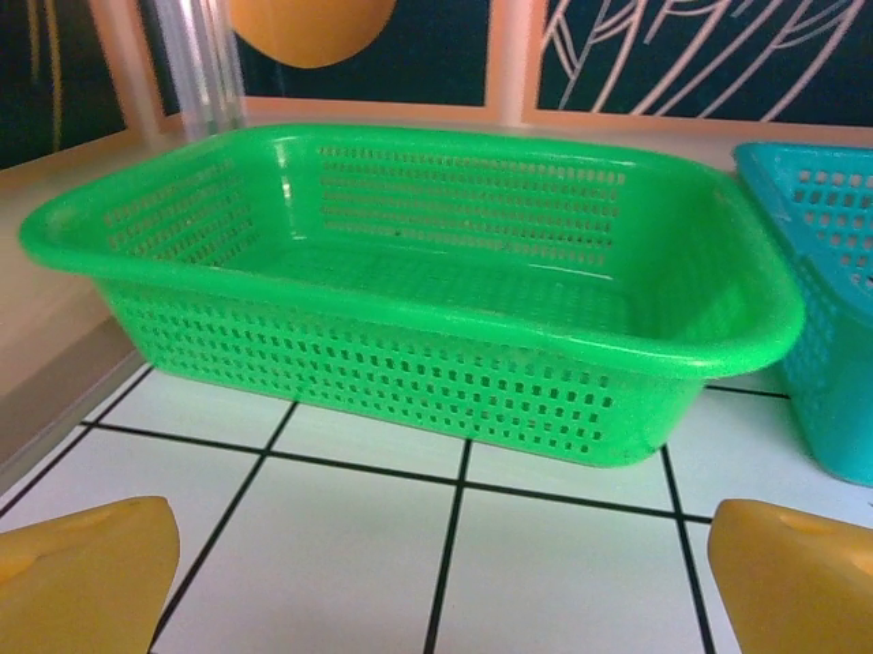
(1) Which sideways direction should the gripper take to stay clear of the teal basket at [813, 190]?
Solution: left
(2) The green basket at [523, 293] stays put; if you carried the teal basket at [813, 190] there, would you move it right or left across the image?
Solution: left
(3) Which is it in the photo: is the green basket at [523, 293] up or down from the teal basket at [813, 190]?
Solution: down
